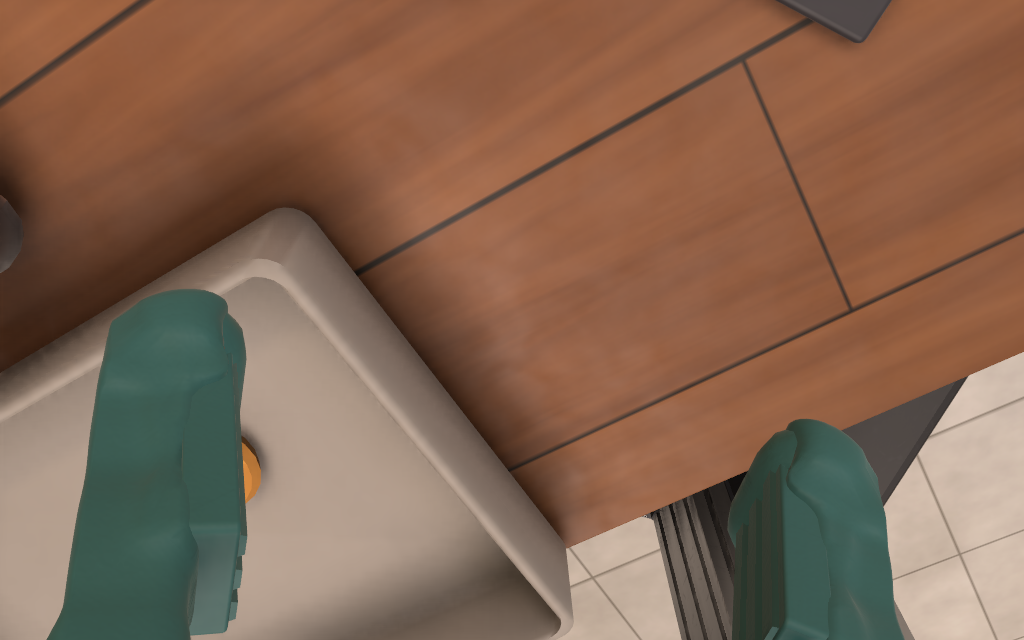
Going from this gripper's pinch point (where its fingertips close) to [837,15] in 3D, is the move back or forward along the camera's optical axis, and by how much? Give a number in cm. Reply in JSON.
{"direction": "forward", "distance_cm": 16.0}

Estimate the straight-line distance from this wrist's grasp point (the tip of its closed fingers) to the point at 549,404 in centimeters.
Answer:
24.9

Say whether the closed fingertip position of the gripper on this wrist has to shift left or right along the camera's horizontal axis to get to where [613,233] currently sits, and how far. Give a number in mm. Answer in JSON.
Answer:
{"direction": "right", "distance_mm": 41}

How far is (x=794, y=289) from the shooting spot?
1.125ft

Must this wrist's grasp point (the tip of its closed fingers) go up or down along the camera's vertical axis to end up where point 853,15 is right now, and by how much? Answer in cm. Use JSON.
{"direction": "up", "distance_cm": 11.6}

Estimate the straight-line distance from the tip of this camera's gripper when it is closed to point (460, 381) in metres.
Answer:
0.24

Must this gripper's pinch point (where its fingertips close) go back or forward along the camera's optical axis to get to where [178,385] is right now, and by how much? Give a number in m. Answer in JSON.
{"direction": "back", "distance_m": 0.026}

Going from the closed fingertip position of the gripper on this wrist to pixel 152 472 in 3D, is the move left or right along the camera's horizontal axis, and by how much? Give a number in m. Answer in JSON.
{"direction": "left", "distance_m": 0.035}

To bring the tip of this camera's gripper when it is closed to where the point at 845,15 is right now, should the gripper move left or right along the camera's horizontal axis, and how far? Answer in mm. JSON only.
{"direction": "right", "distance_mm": 113}

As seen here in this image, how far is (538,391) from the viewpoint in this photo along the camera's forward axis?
0.37 metres

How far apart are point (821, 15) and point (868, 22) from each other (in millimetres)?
17

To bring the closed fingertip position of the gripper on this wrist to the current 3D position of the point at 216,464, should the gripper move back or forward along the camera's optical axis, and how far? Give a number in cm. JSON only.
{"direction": "back", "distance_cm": 3.4}

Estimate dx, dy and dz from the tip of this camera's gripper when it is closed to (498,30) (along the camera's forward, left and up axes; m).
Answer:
(0.165, 0.003, 0.113)

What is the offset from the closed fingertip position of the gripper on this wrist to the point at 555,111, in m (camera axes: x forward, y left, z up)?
(0.180, -0.017, 0.089)

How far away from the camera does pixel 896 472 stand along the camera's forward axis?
1104 millimetres

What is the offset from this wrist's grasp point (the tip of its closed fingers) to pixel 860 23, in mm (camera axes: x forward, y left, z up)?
(161, -119, 114)

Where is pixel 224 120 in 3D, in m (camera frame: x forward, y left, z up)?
(0.301, 0.103, 0.072)

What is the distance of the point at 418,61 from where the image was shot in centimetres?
29.2
